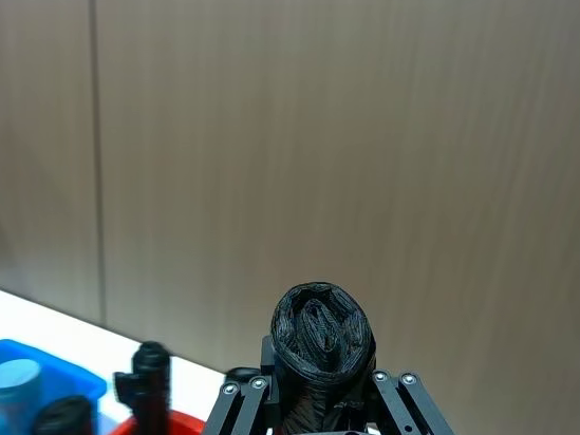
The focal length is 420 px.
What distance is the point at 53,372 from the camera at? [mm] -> 488
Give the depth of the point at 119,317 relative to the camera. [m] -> 0.678
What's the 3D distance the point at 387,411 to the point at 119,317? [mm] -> 638
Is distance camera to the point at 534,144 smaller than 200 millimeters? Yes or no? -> no
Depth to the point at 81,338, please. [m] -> 0.669
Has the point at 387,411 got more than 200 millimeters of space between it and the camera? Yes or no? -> no
